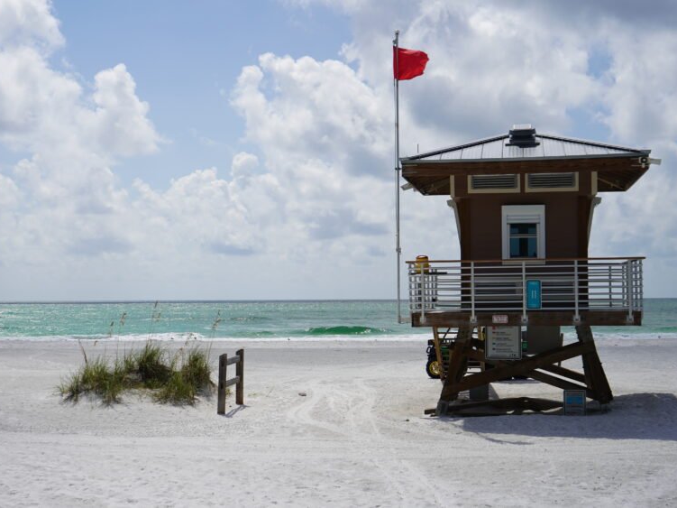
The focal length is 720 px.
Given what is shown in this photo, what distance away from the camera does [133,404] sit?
14762mm

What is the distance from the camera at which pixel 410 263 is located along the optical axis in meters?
15.0

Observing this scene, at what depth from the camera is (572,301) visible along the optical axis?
49.2 ft

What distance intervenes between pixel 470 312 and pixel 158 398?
22.4 feet

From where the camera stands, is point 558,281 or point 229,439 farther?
point 558,281

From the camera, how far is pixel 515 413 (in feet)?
51.4

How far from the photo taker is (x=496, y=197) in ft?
51.6

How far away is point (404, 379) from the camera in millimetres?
22310

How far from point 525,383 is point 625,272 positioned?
721 centimetres

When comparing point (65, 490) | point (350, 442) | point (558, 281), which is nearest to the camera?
point (65, 490)

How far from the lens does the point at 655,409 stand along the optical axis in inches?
608

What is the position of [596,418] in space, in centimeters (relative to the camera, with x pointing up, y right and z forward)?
(-326, 511, 1461)

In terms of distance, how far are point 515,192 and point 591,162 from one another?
5.31 ft

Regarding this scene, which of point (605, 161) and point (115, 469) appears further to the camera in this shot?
point (605, 161)

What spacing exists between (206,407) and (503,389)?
28.3 feet

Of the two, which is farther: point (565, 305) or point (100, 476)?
point (565, 305)

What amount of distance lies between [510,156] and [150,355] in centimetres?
918

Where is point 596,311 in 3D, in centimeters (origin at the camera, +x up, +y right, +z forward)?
(-114, 510, 1457)

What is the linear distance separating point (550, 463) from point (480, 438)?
7.67ft

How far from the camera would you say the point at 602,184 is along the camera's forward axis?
1802cm

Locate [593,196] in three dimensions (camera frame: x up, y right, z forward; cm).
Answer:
(124, 546, 1577)

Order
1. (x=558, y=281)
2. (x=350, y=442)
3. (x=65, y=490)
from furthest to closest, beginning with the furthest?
1. (x=558, y=281)
2. (x=350, y=442)
3. (x=65, y=490)

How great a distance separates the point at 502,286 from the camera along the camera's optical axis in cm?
1543
